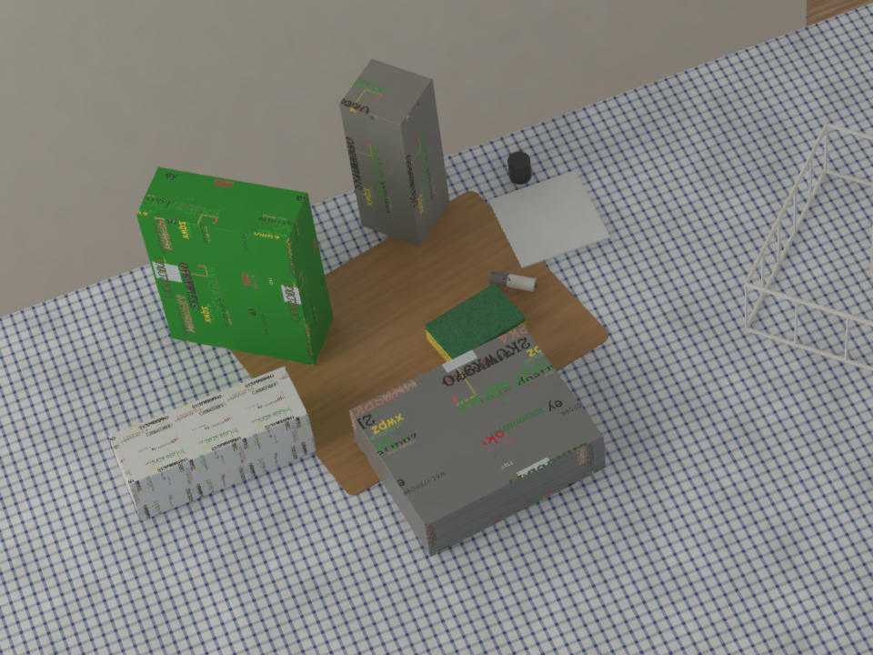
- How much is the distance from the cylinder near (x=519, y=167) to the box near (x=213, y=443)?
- about 1.6 feet
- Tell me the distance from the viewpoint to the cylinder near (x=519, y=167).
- about 9.6 feet
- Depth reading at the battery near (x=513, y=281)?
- about 9.4 feet
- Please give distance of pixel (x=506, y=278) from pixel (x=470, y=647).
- about 1.4 feet
